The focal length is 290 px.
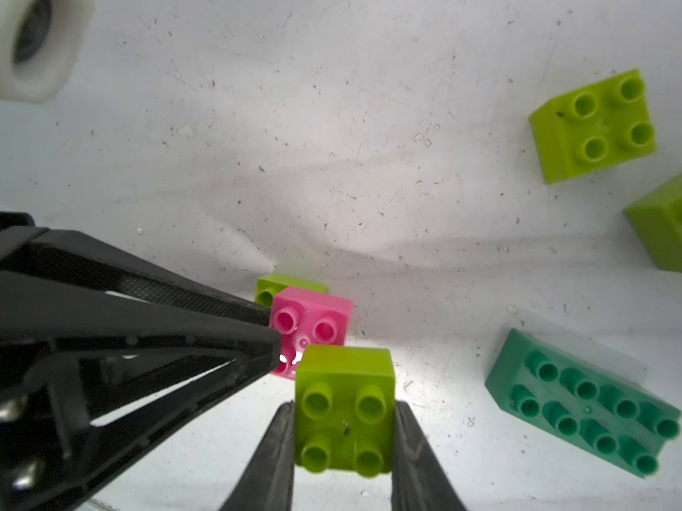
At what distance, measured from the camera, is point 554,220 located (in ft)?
0.432

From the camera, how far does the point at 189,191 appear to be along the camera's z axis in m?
0.159

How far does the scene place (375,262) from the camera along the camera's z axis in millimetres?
146

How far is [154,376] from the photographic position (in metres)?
0.114

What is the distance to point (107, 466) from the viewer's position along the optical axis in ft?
0.276

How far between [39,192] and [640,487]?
35.1 centimetres

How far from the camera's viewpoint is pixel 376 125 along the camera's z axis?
0.464ft

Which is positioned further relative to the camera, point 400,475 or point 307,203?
point 307,203

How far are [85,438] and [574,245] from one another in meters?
0.198

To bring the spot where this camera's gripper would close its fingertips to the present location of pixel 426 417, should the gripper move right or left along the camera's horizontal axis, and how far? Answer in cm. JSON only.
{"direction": "right", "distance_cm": 4.1}

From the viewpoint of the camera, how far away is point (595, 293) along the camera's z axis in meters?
0.131

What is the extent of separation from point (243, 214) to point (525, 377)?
0.152 metres

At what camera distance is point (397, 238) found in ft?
0.470

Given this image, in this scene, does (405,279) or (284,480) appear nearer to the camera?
(284,480)

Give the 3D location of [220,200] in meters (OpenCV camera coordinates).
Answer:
(-0.065, -0.028, 0.157)

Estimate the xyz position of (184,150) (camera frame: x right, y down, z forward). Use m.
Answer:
(-0.085, -0.054, 0.158)

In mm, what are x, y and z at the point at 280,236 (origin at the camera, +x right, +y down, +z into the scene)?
(-32, -9, 153)

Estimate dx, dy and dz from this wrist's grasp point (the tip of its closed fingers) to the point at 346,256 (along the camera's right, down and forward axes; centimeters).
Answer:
(0.0, -5.0, 5.3)

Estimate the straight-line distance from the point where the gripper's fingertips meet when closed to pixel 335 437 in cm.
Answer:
0.9

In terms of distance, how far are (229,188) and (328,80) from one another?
7.3cm

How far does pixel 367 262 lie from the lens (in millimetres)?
146

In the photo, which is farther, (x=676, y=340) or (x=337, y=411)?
(x=676, y=340)

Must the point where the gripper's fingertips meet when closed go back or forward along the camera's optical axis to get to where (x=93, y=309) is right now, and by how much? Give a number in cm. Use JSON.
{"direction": "back", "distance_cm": 2.0}

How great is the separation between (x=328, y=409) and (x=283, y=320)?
4.0 centimetres

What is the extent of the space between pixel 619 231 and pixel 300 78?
16.6 centimetres
